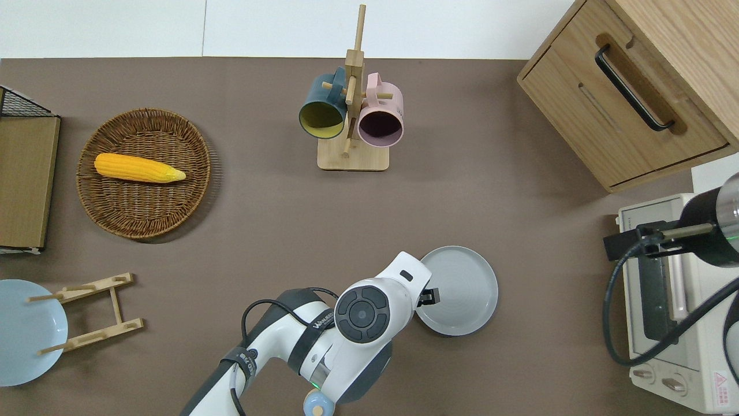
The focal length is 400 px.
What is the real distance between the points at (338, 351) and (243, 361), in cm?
11.4
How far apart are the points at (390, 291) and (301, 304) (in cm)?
13.1
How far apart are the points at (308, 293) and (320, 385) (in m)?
0.125
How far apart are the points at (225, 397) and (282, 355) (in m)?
0.118
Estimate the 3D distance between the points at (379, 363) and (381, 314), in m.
0.081
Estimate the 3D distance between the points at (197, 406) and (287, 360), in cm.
14.1
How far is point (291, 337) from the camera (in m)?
0.535
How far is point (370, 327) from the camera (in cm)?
48.3
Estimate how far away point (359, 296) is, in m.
0.496
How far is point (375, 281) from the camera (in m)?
0.523
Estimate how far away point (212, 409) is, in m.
0.420
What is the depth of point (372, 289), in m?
0.500
